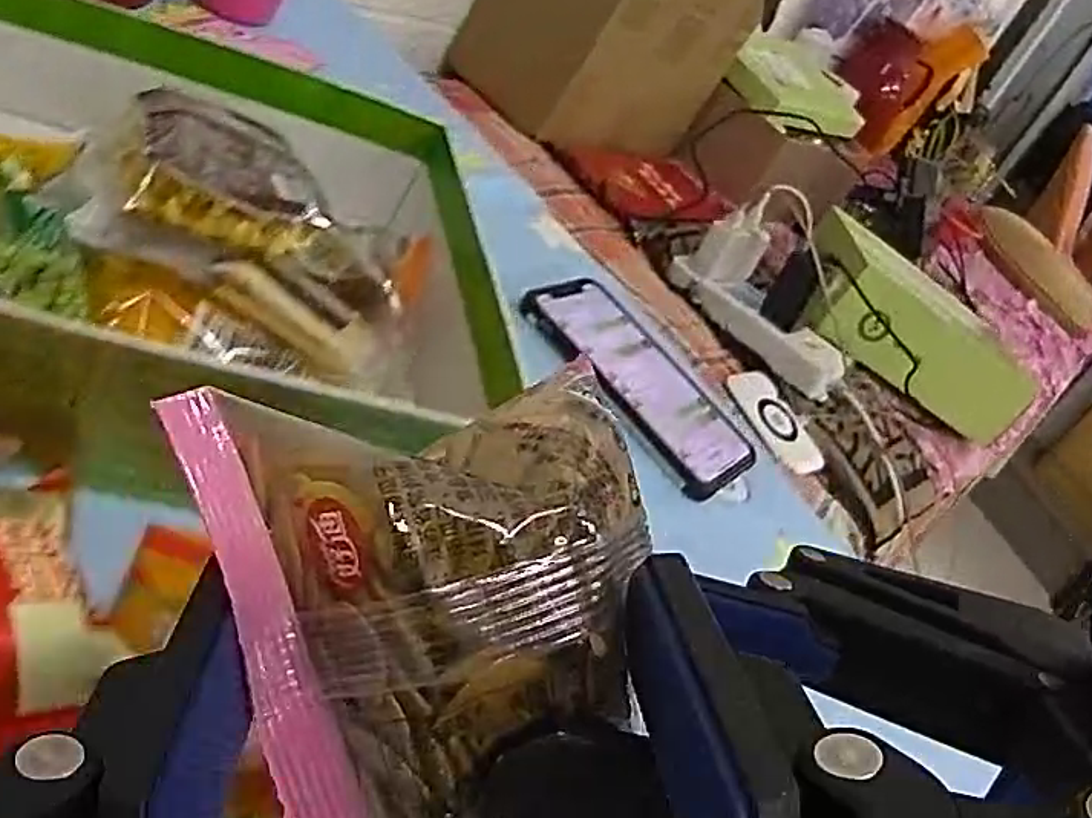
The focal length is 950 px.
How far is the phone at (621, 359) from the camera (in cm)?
51.5
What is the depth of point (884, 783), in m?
0.073
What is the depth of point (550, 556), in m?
0.116
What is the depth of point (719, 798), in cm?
7.9
